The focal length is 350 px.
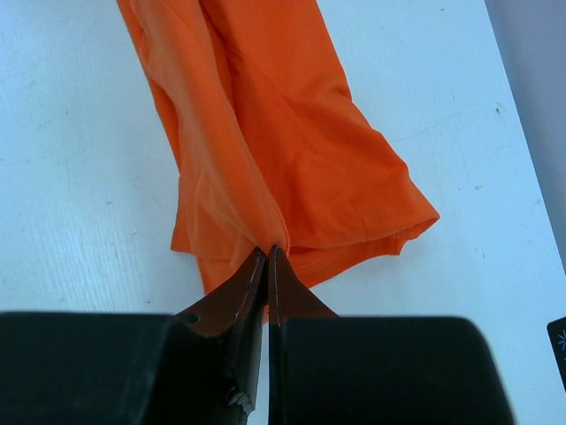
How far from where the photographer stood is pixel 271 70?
0.281 metres

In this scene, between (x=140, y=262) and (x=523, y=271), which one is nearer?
(x=140, y=262)

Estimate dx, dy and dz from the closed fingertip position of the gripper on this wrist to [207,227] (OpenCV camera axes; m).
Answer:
(-0.046, -0.010, 0.091)

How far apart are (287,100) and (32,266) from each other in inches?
9.06

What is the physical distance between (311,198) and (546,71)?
9.93 inches

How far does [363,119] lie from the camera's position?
0.292 m

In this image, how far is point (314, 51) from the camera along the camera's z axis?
29.5 cm

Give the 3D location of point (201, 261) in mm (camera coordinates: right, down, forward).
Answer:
(-62, 33, 263)

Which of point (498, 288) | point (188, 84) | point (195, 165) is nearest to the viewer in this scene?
point (188, 84)

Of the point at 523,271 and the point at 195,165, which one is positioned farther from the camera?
the point at 523,271

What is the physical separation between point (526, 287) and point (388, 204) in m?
0.171

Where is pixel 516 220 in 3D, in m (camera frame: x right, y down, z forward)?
(0.222, 0.002, 0.326)

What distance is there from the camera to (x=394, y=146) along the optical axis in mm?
310

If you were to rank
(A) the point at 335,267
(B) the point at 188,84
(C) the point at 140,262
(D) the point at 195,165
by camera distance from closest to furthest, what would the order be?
(B) the point at 188,84 < (D) the point at 195,165 < (C) the point at 140,262 < (A) the point at 335,267

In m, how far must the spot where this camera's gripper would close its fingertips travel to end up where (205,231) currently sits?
0.105

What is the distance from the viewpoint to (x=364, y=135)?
0.930 ft

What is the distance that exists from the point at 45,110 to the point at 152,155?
0.086 meters

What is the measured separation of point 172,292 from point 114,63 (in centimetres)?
18.8

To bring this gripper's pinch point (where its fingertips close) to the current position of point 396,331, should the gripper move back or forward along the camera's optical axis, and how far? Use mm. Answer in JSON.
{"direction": "back", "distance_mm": 117}

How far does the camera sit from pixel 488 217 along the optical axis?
0.321 metres

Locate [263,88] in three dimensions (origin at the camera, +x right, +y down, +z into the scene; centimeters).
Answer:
(-1.6, -10.3, 27.6)

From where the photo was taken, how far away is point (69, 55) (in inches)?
10.60

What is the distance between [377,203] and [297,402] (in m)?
0.257

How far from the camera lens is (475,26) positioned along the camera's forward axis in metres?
0.337

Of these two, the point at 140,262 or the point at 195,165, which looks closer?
the point at 195,165

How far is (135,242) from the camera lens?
26.5 cm

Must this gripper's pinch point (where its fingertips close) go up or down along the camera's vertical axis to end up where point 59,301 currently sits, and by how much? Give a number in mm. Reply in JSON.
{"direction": "down", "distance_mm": 45}
